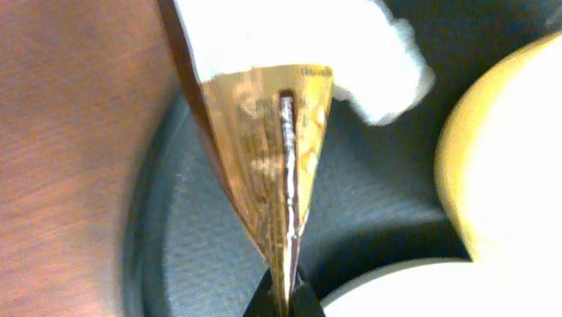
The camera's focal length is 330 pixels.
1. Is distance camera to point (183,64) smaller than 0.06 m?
No.
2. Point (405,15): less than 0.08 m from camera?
No.
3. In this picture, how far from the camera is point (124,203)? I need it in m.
0.170
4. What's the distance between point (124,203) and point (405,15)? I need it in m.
0.164
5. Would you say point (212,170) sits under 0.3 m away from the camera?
Yes.
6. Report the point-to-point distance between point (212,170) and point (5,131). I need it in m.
0.101
